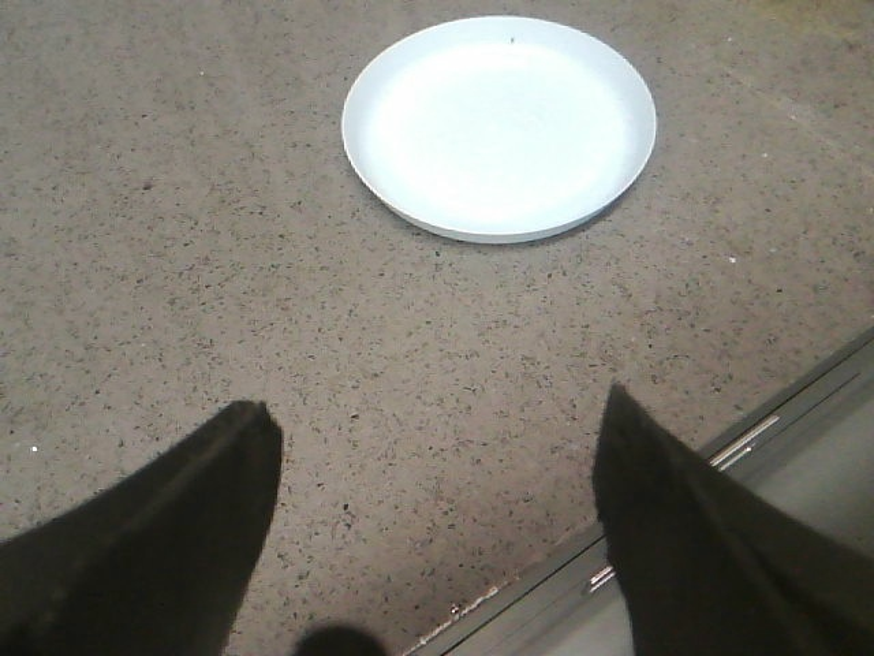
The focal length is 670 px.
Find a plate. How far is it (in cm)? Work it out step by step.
Location: (496, 129)
Endpoints: (342, 129), (656, 129)
Size in the image = 656 - 342 = 314 px
True size ~ 18.1 cm
Depth = focal length * true size / size in the image = 670 * 18.1 / 314 = 38.6 cm
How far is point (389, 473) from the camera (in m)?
0.299
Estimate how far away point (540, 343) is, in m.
0.331
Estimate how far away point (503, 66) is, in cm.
43.8
